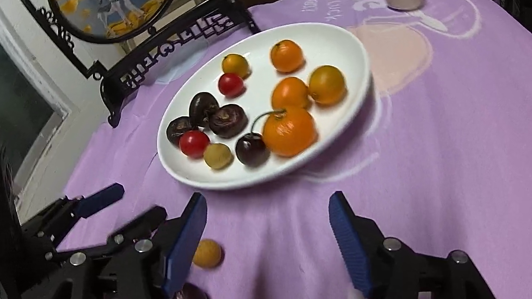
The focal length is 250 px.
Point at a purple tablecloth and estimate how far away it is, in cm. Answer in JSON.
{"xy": [452, 121], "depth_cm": 16.4}
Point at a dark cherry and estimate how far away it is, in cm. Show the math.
Pixel: (252, 148)
Edges: (237, 157), (264, 144)
Span in pixels = √((264 − 237)² + (157 − 144)²) = 30 px
Real span ≈ 2.6 cm
Depth = focal length × real span / span in pixels = 250 × 2.6 / 30 = 21.7 cm
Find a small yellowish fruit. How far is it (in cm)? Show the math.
Pixel: (217, 156)
Edges: (209, 144), (226, 167)
Span in pixels = √((226 − 209)² + (167 − 144)²) = 29 px
Real span ≈ 2.6 cm
Depth = focal length × real span / span in pixels = 250 × 2.6 / 29 = 22.4 cm
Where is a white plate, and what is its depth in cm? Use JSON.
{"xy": [336, 41], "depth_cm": 26.9}
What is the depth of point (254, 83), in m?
0.315
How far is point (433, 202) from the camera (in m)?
0.137
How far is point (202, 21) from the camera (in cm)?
46.1
